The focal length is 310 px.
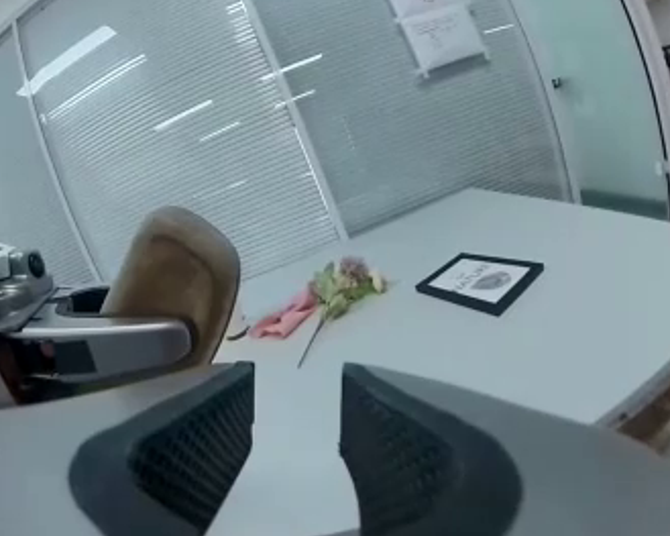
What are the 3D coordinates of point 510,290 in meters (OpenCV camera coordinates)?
(0.297, 0.044, 0.501)

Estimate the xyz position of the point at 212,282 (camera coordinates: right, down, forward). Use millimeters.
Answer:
(-68, 9, 165)

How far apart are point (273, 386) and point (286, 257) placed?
73.7 centimetres

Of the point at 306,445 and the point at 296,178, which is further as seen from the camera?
the point at 296,178

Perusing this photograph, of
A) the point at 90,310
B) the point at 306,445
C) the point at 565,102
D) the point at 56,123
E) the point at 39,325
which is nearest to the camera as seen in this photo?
the point at 39,325

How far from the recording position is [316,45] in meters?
0.97

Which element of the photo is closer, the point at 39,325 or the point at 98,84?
the point at 39,325

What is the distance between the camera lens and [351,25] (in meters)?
0.96

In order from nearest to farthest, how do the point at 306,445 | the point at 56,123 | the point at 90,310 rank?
the point at 90,310 → the point at 306,445 → the point at 56,123

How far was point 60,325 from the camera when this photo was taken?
0.12 m

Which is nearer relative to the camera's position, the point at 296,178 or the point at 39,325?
the point at 39,325

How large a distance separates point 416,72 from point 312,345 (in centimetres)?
106.6

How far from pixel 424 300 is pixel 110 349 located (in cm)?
55.6

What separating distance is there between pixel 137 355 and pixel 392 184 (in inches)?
45.03

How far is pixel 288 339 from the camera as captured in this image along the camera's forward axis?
26.11 inches

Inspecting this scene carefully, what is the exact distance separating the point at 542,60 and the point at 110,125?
1891 mm

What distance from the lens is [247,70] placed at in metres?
0.97

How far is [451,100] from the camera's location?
3.567 feet

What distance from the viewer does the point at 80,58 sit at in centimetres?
85.3

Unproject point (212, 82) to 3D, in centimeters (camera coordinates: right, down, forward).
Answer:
(-45.7, -69.9, 97.0)

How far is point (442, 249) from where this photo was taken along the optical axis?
0.79 meters

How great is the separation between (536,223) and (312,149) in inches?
30.72

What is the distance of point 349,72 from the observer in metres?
1.02
